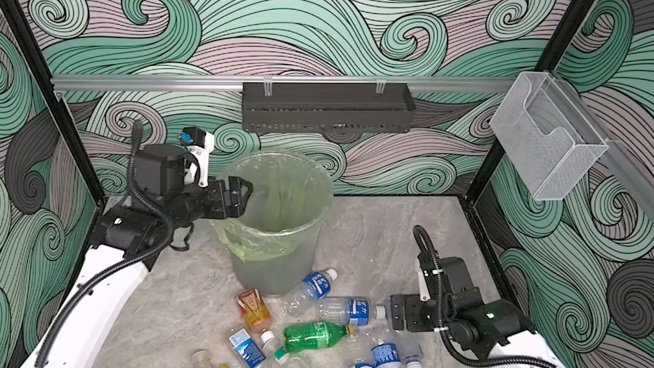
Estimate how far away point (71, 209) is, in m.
1.114
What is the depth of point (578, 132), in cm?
81.3
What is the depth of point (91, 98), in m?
1.019
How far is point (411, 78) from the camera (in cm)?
96.9
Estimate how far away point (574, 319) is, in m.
0.870
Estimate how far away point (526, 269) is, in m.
1.027
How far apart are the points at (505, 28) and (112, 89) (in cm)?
94.2
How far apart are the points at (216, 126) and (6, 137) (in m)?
0.494
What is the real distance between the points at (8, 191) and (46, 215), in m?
0.151
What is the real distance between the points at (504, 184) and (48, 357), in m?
1.172
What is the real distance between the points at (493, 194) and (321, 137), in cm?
54.5
